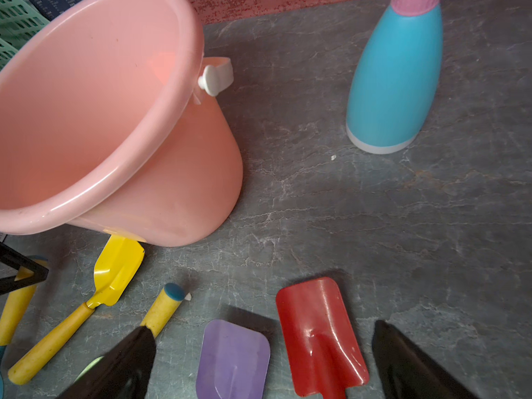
Looking at the picture, is the pink bucket at (100, 144) down or up from the red shovel at (328, 368)? Just say which. Answer in JSON.
Answer:
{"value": "up"}
In the picture, would the red shovel at (328, 368) be moved right or left to get to the pink bucket at (100, 144)? Answer in JSON.
Answer:
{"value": "left"}
As the image shows it, is the purple shovel at (235, 348) left or right of the red shovel at (328, 368)? Answer in JSON.
Answer:
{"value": "left"}
To reach the purple shovel at (235, 348) in this image, which way should the pink bucket at (100, 144) go vertically? Answer in JSON.
Answer:
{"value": "down"}
